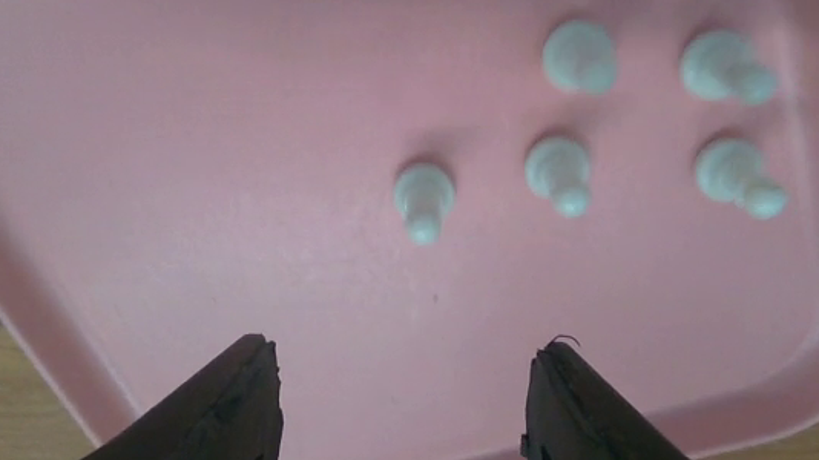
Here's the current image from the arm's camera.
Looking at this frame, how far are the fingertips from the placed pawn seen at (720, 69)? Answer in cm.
9.5 cm
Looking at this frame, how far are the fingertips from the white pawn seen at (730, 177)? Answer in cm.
9.4 cm
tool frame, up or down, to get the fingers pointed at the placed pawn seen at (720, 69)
up
